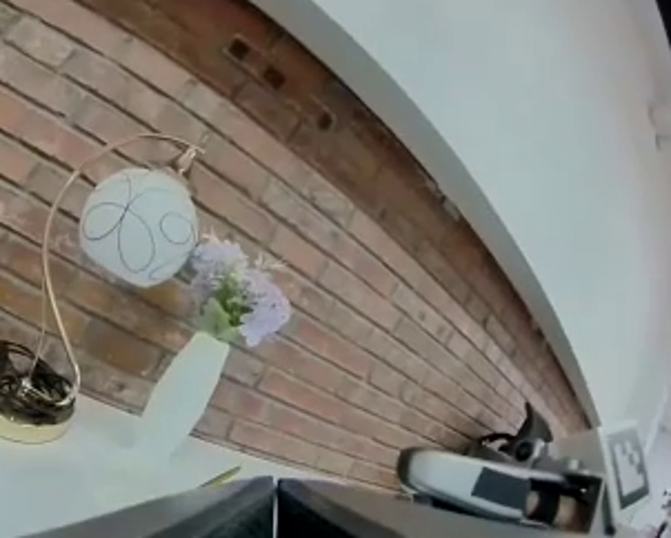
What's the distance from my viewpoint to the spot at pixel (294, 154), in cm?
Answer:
58.3 centimeters.
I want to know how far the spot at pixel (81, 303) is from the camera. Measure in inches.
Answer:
16.5 inches.
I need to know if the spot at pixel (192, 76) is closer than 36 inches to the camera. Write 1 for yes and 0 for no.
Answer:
1
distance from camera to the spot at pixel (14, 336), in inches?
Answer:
14.3 inches.
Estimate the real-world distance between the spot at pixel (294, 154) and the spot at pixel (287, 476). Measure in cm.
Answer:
63.0 centimeters.
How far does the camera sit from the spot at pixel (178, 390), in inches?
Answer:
15.2 inches.
